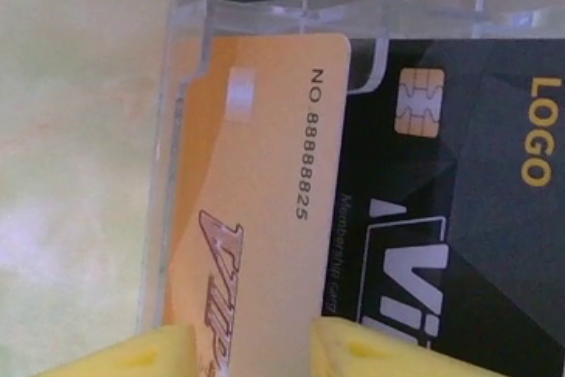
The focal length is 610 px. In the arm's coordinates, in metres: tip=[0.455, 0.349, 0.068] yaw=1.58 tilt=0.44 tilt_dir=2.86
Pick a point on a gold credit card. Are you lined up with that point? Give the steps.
Gold credit card: pixel (259, 205)
Where the gripper would land: (237, 310)
Offset right in the image ≈ 0.004 m
Offset up in the image ≈ 0.019 m
Image right, in the arm's axes = (cos(yaw), sin(yaw)) = (cos(1.58), sin(1.58)) = (-0.009, 1.000)
Image up, in the arm's axes = (-sin(yaw), cos(yaw)) = (-1.000, -0.009)
Move = offset right × image right + offset up × image up = 0.004 × (-0.009, 1.000) + 0.019 × (-1.000, -0.009) = (-0.019, 0.004) m
Target = tip + move = (0.455, 0.349) + (-0.019, 0.004) = (0.436, 0.353) m
Distance to move = √((-0.019)² + 0.004²) = 0.019 m
Lined up (within 0.02 m)? 0.019 < 0.02, so yes
